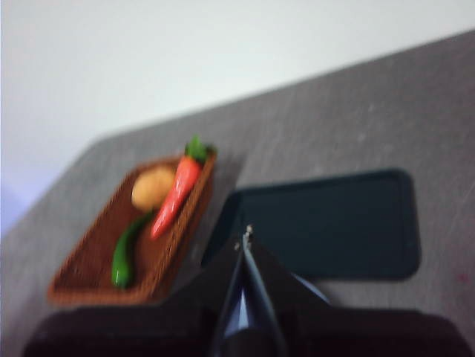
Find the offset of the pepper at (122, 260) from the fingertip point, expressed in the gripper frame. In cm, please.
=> 17.7 cm left, 21.9 cm down, 31.1 cm forward
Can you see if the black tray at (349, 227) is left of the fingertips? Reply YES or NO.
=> NO
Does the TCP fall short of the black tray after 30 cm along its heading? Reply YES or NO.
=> NO
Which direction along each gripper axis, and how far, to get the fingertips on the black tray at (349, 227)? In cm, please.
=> 12.5 cm right, 12.7 cm down, 24.5 cm forward
